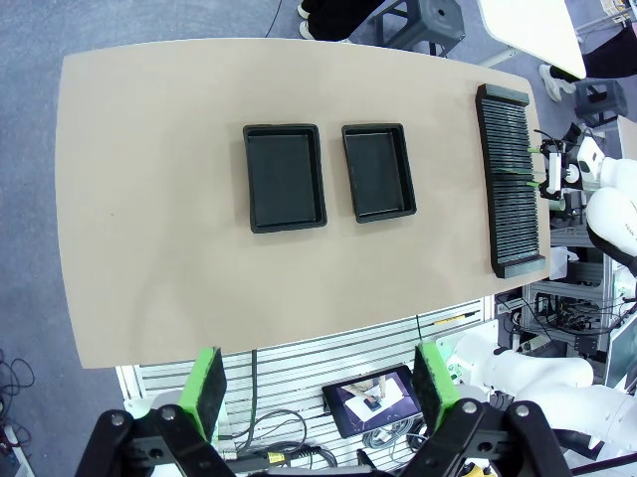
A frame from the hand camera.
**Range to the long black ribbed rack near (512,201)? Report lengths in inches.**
32.2

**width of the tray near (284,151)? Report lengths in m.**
0.131

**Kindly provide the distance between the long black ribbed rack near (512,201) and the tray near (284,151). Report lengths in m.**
0.585

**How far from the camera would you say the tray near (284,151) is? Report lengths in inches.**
25.4

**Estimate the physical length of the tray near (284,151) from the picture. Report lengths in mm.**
190

